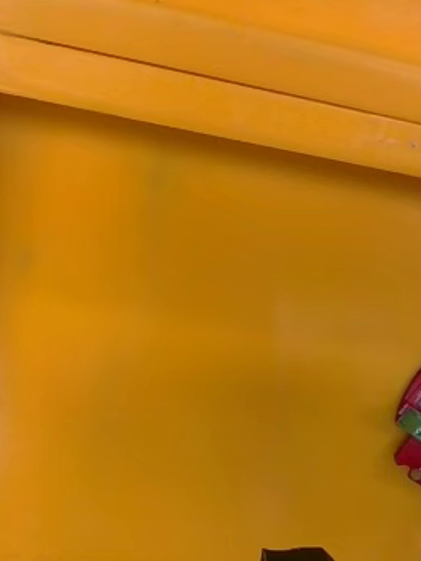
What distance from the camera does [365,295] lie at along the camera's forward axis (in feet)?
0.924

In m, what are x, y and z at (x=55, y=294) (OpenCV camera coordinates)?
(-0.065, 0.006, 0.255)

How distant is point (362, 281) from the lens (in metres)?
0.279

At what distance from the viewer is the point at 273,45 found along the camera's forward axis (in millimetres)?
176

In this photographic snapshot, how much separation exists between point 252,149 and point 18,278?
0.108 m

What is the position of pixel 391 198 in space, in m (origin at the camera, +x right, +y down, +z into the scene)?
(0.073, -0.034, 0.268)

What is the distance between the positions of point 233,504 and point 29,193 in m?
0.178

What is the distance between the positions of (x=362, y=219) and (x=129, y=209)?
0.097 meters

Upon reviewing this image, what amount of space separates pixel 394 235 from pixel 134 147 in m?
0.115

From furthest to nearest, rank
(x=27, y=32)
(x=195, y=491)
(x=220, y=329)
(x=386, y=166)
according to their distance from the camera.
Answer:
1. (x=195, y=491)
2. (x=220, y=329)
3. (x=386, y=166)
4. (x=27, y=32)

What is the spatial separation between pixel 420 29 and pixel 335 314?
11.8 centimetres

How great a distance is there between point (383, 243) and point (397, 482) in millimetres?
125

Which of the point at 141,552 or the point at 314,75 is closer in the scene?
the point at 314,75

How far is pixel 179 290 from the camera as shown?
0.868ft

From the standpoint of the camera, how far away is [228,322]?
0.274 meters

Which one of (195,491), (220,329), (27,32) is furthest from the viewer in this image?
(195,491)

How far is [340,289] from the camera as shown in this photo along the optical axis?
0.278 meters

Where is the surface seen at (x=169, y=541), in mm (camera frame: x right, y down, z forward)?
(-20, 129, 308)

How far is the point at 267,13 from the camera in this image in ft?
0.767

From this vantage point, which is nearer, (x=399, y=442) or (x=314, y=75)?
(x=314, y=75)

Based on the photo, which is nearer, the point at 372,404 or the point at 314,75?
the point at 314,75

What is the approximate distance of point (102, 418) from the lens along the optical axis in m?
0.279

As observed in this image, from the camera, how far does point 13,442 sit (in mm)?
275
